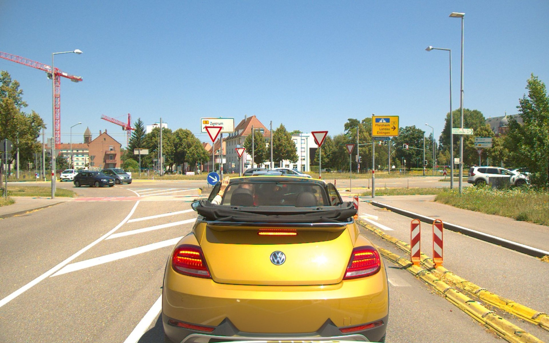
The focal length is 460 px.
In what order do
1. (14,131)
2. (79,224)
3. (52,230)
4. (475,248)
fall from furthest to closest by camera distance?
(14,131)
(79,224)
(52,230)
(475,248)

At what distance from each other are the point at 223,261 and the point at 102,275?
4.29 meters

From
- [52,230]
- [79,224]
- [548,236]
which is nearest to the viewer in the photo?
[548,236]

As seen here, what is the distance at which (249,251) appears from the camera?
332 cm

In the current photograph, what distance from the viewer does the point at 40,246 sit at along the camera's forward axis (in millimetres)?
9743

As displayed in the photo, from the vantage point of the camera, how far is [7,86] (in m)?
35.8

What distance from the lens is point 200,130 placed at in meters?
24.8

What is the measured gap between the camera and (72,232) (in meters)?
12.0

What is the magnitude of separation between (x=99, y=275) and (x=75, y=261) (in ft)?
4.91

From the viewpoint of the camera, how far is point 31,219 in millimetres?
16096

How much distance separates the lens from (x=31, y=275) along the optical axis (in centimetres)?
694

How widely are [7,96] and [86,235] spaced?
30.2m

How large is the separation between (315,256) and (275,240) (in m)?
0.32

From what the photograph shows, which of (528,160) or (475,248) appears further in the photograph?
(528,160)

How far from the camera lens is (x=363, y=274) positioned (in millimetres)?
3467

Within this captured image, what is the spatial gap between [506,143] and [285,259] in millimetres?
24991

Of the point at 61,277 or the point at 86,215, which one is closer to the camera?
the point at 61,277

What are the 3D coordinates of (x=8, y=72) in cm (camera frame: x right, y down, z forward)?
(-2101, -711, 3579)

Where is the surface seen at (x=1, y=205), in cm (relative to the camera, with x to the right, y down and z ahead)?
(-1219, 153, 2031)

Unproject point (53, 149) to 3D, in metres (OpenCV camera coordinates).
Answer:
(-13.34, -1.08, 27.34)

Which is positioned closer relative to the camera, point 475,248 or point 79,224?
point 475,248

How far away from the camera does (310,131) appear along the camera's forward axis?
21486 millimetres

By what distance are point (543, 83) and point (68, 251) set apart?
2307cm
